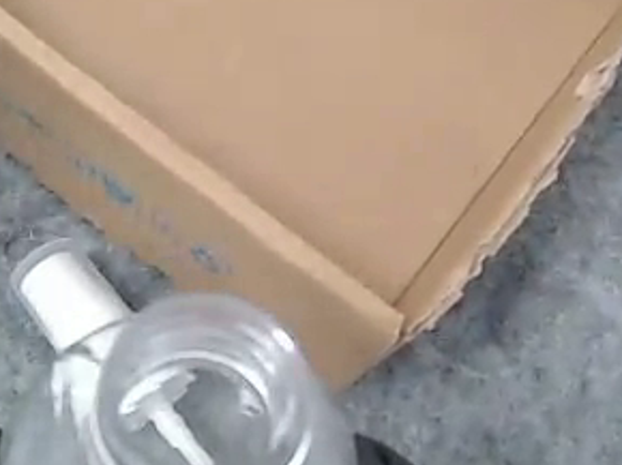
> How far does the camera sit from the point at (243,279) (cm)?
18.7 cm
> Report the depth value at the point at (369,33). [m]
0.255 m
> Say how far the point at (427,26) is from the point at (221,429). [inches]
6.6 in
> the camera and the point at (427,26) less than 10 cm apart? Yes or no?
no
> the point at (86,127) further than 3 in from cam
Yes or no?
yes
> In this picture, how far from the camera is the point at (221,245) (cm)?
18.1 cm
